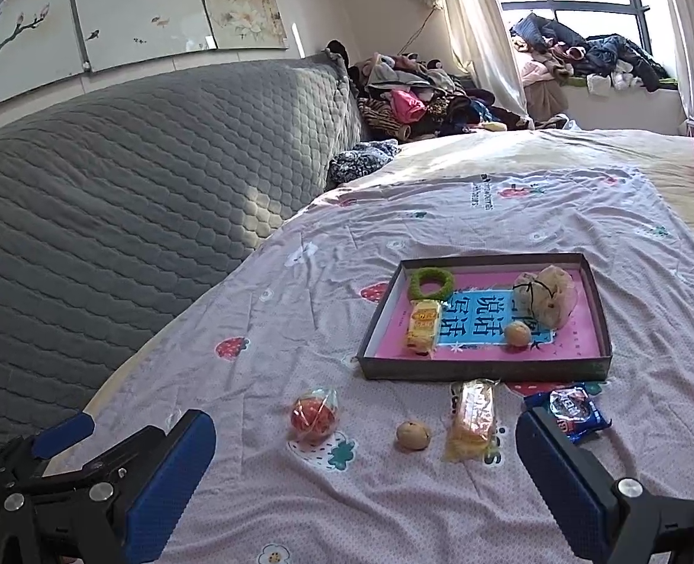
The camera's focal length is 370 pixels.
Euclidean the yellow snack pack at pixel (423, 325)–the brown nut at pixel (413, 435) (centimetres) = 16.5
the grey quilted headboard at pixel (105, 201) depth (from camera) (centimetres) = 63.7
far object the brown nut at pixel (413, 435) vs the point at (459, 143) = point at (459, 143)
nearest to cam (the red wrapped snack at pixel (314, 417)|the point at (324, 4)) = red wrapped snack at pixel (314, 417)
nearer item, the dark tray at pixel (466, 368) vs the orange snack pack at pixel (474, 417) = orange snack pack
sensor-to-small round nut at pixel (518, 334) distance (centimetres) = 39.1
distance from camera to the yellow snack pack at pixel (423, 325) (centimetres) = 45.5
